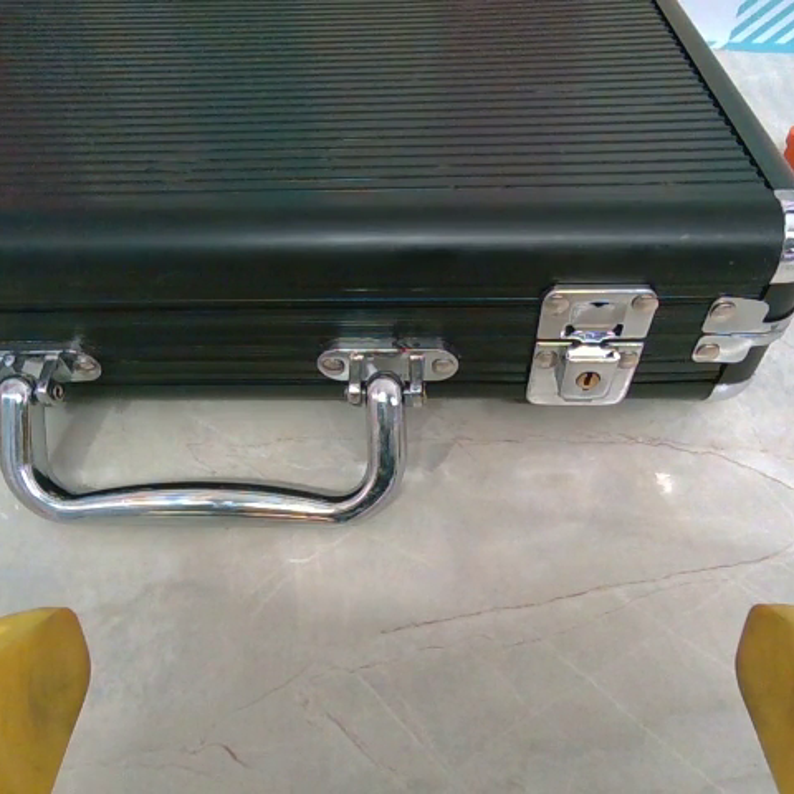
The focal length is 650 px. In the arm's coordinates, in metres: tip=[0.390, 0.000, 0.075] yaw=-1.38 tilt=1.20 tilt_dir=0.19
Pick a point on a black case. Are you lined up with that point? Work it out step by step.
Black case: pixel (202, 191)
Spot straight below the gripper: (410, 754)
Error right in the picture ≈ -0.048 m
Error up in the picture ≈ 0.105 m
Picture right, in the arm's axes = (cos(yaw), sin(yaw)) = (cos(-1.38), sin(-1.38)) = (0.190, -0.982)
Picture up, in the arm's axes = (-sin(yaw), cos(yaw)) = (0.982, 0.190)
Move = error right × picture right + error up × picture up = -0.048 × (0.190, -0.982) + 0.105 × (0.982, 0.190) = (0.094, 0.067) m
Target = tip + move = (0.390, 0.000) + (0.094, 0.067) = (0.484, 0.067) m
Distance to move = √(0.094² + 0.067²) = 0.115 m
Lined up (within 0.02 m)? 0.115 ≥ 0.02, so no
